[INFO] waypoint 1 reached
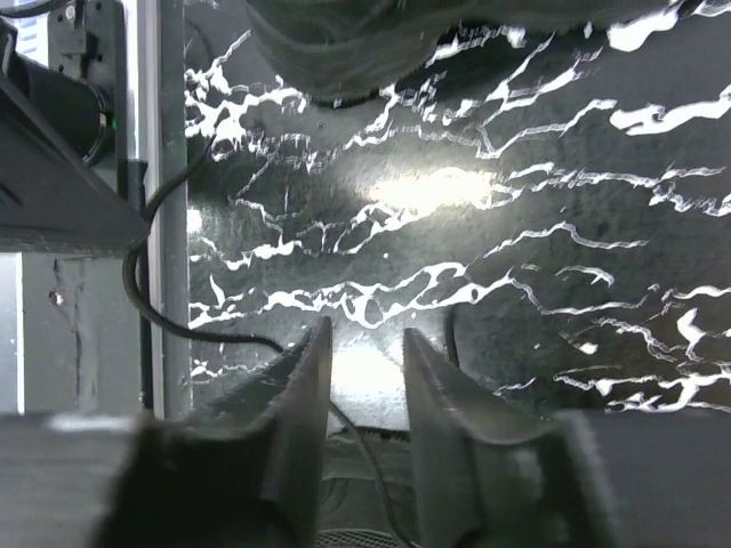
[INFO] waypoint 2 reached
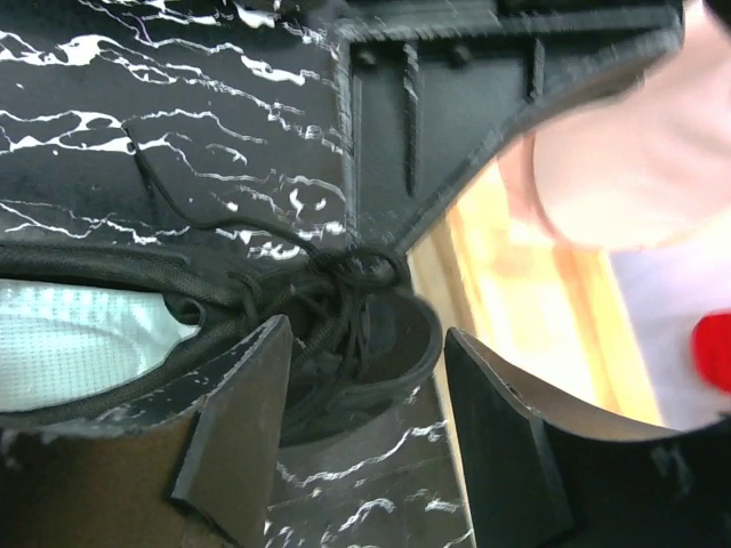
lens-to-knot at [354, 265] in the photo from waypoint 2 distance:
0.163 m.
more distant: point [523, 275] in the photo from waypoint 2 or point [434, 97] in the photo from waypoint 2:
Point [523, 275] in the photo from waypoint 2.
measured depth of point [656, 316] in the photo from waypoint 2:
0.472 m.
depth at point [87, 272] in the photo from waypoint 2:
0.147 m.
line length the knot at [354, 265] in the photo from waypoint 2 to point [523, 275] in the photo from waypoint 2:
0.321 m.
